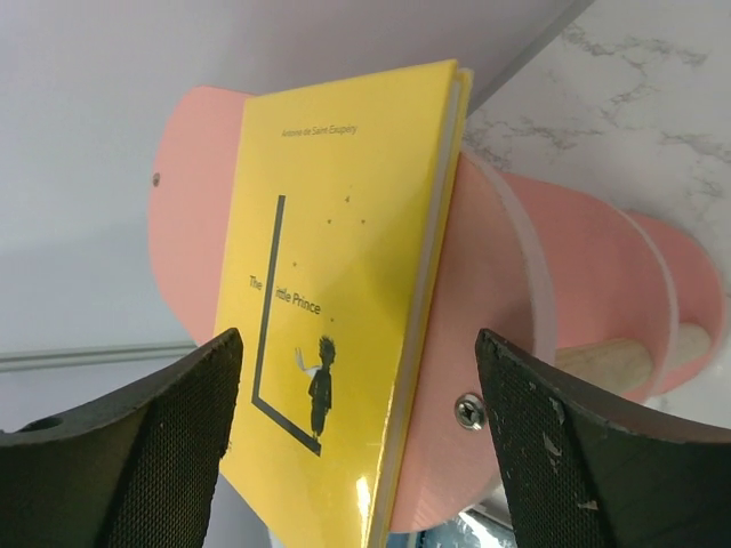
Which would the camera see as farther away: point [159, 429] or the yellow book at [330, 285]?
The yellow book at [330, 285] lies farther out.
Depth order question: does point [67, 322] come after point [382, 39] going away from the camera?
yep
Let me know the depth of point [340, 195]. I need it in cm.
Roughly 18.9 cm from the viewpoint.
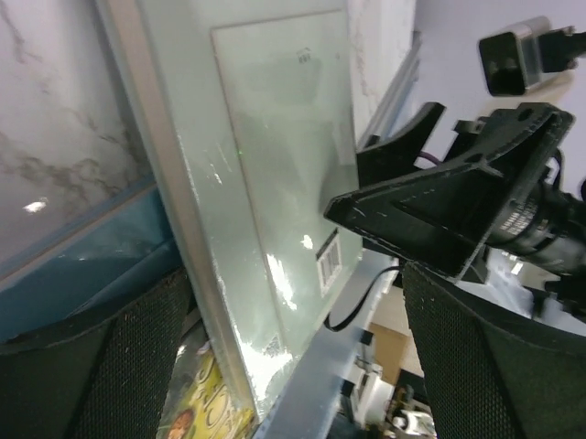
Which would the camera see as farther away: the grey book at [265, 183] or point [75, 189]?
The grey book at [265, 183] lies farther out.
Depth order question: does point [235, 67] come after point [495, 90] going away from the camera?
nope
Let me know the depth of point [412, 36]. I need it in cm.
Roughly 51.2 cm from the viewpoint.
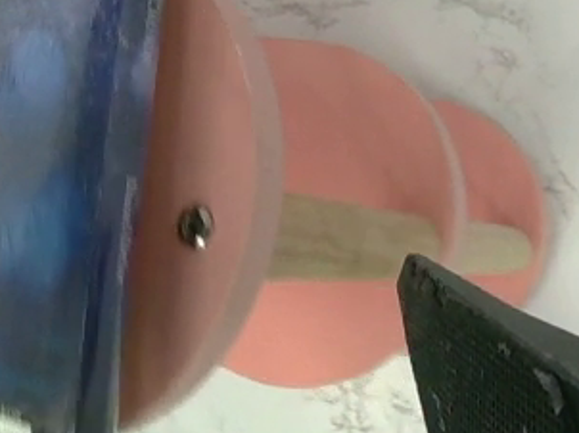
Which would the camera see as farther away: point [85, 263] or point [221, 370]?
Point [221, 370] lies farther out.
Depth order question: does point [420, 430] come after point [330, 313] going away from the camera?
yep
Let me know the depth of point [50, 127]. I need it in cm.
Roughly 19.7 cm from the viewpoint.
